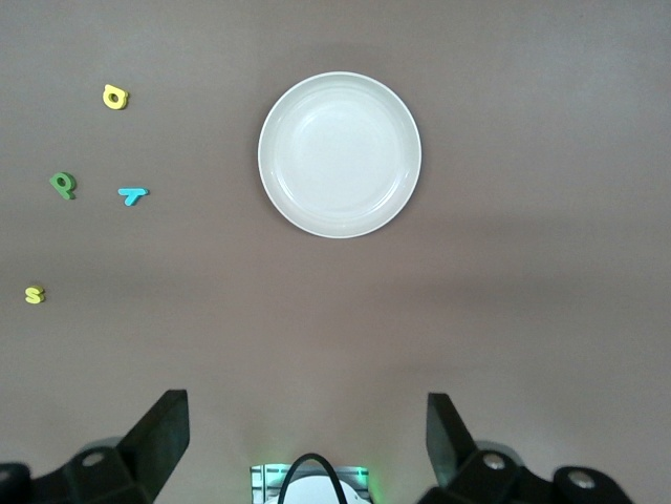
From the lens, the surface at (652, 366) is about 61.5 centimeters away.
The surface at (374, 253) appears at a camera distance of 55.7 centimeters.
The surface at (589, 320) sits 59.1 centimeters from the camera.
